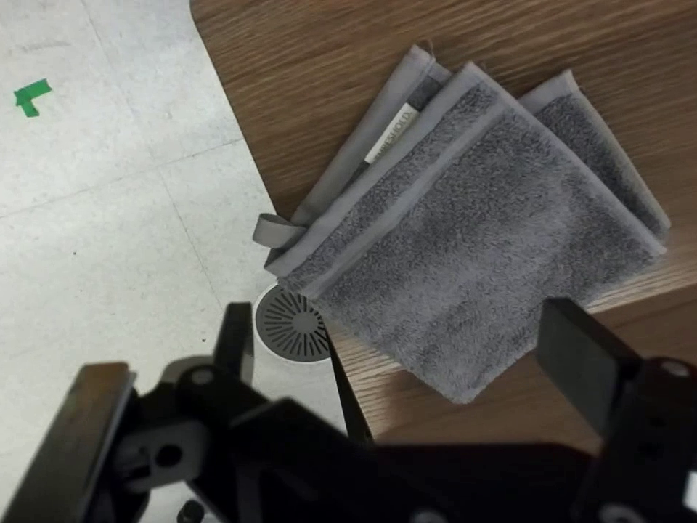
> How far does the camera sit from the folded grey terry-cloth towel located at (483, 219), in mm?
I'd estimate 343 millimeters.
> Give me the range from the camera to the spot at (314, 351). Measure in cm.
About 134.2 centimeters from the camera.
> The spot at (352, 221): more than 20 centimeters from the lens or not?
Yes
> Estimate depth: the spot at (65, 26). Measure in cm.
Estimated at 95.3 centimeters.
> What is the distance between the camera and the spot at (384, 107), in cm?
Its depth is about 31.8 centimeters.
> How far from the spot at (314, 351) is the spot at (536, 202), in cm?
I'd say 106.5 centimeters.
